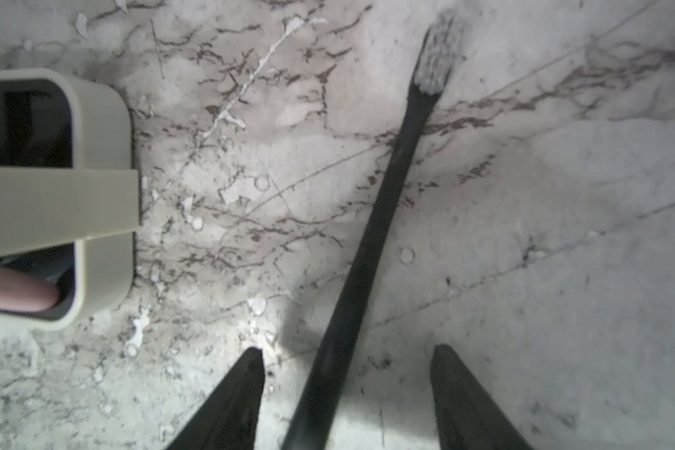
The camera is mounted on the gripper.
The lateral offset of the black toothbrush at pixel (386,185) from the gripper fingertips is 11 mm right.
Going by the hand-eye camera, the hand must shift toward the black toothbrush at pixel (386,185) up.
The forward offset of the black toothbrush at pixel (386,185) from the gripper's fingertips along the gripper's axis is 23 mm.
